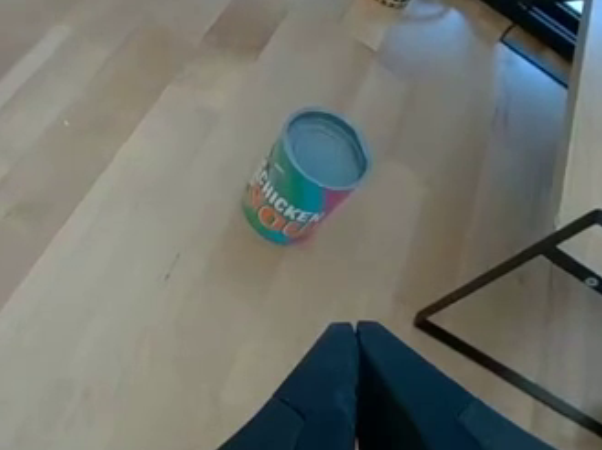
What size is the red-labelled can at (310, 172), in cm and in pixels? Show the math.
True size: about 10.2 cm
Edge pixels: (269, 240), (343, 121)
Apparent size = sqrt((343 - 269)^2 + (240 - 121)^2) = 140 px
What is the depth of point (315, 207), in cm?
40.0
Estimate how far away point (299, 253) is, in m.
0.450
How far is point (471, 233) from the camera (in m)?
0.536
